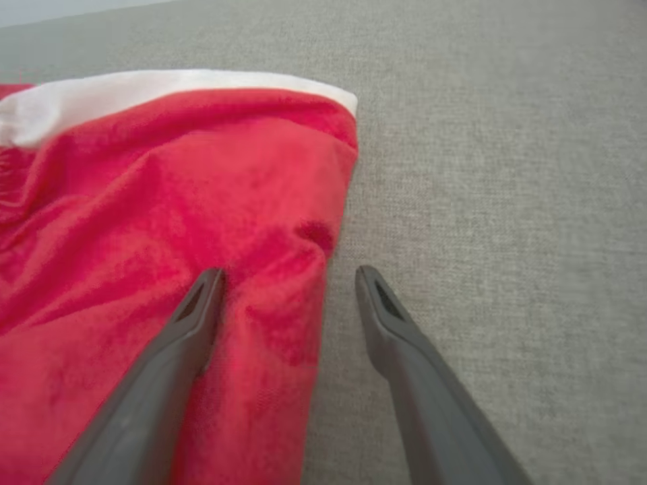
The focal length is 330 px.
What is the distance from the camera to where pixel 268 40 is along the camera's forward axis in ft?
0.670

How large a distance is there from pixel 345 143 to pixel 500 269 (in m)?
0.070

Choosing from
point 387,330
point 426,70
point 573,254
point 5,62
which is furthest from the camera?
point 5,62

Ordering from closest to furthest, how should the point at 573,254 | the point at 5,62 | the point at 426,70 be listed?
the point at 573,254 → the point at 426,70 → the point at 5,62

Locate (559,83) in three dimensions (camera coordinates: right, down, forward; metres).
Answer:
(0.104, -0.070, 0.153)

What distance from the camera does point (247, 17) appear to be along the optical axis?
9.13 inches

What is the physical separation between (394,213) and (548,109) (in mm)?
85

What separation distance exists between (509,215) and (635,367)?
56mm

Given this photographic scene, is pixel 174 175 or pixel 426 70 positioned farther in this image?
pixel 426 70

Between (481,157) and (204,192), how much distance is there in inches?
4.13

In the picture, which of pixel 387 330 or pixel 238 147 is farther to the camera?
pixel 238 147

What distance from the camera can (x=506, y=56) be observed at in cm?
16.9

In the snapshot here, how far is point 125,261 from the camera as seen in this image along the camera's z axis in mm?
105

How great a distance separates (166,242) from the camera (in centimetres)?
11.0

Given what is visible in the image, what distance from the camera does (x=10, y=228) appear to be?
0.109m

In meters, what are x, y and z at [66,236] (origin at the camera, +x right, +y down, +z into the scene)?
(-0.086, -0.002, 0.104)

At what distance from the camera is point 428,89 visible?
6.25 inches

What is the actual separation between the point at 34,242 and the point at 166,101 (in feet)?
0.226

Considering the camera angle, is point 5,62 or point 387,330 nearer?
point 387,330

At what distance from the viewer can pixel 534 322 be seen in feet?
0.325

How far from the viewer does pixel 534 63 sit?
164mm

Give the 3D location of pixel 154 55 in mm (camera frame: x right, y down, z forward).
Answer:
(-109, -121, 210)
